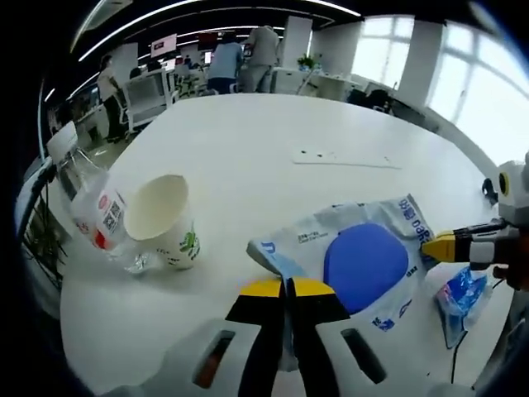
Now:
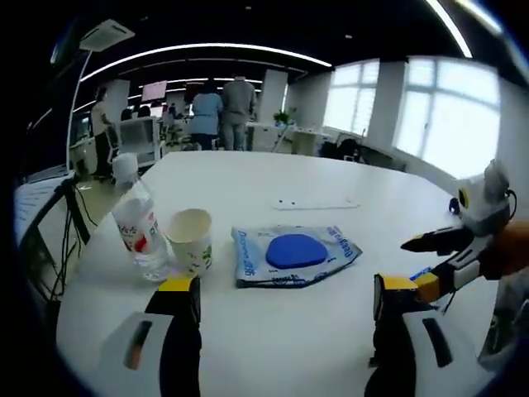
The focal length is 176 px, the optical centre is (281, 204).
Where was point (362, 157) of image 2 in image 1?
[392, 110]
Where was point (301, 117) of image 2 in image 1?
[327, 63]
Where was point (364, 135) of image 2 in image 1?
[396, 88]
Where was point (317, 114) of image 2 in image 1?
[345, 62]
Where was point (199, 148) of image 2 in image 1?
[216, 94]
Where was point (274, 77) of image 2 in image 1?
[297, 23]
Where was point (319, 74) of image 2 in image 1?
[347, 22]
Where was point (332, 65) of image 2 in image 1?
[362, 15]
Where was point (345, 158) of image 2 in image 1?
[375, 108]
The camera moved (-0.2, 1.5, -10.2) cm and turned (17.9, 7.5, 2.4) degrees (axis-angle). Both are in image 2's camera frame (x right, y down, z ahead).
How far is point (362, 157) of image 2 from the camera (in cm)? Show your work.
Same point in image 1: (392, 110)
Lens distortion: too large to triangulate
Estimated depth ≈ 267.2 cm
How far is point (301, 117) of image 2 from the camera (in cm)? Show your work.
Same point in image 1: (327, 63)
Lens distortion: too large to triangulate
Estimated depth ≈ 522.8 cm
